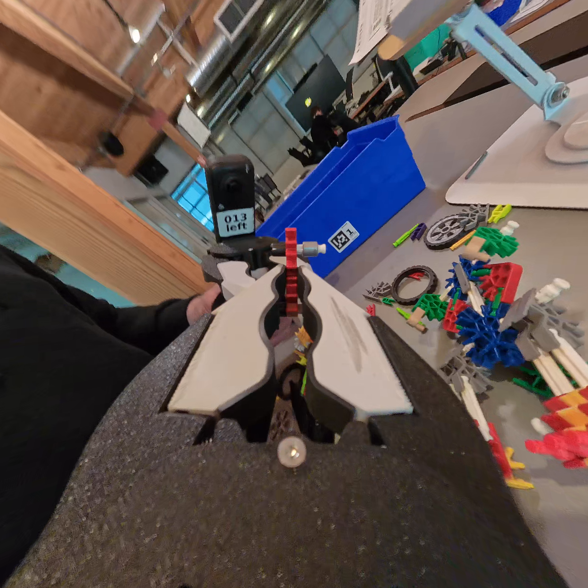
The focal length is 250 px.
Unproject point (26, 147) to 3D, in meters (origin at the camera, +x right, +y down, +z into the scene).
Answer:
(-0.669, -0.366, 0.618)

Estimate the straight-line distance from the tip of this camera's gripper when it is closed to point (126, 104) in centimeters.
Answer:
468.6

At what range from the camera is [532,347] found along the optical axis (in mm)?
107

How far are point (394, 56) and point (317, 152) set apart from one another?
4.578 meters

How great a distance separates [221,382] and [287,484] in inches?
1.26

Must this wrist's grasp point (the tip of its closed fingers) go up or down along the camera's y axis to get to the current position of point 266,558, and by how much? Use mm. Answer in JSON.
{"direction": "down", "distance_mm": 56}

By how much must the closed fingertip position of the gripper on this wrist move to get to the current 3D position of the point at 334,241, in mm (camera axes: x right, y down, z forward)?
(60, -64, 219)

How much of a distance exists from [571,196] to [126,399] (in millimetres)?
298

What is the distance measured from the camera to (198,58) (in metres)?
3.591

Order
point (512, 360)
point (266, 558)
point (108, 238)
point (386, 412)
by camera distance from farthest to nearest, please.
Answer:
point (108, 238)
point (512, 360)
point (386, 412)
point (266, 558)

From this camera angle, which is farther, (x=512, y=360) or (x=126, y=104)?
(x=126, y=104)

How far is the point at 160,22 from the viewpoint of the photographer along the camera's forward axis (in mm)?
3177

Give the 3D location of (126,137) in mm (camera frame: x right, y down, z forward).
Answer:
(-2833, -2642, 4161)

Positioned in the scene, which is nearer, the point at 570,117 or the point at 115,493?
the point at 115,493

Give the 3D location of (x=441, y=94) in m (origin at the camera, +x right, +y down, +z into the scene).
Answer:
(0.327, -0.442, 0.547)

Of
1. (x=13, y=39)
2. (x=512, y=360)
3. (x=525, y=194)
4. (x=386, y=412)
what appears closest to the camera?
(x=386, y=412)

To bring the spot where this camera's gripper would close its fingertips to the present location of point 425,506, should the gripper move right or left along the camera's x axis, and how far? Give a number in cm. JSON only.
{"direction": "right", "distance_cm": 2.3}

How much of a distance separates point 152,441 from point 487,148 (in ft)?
1.389

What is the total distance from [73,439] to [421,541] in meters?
0.263

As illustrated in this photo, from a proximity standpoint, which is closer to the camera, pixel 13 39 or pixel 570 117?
pixel 570 117

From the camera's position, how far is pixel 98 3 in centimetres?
252.7

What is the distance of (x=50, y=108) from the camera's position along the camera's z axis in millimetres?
2894

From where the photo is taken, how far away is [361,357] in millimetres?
78

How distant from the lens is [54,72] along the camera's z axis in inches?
103.52

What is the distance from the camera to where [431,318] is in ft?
0.613

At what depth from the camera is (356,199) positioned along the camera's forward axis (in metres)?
0.341

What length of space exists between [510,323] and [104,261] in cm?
87.6
